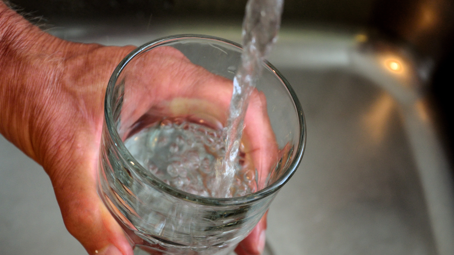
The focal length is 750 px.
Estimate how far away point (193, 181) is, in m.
0.370
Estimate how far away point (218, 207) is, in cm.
28.7
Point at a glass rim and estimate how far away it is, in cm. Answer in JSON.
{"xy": [178, 191], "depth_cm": 28.4}
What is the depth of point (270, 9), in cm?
31.2
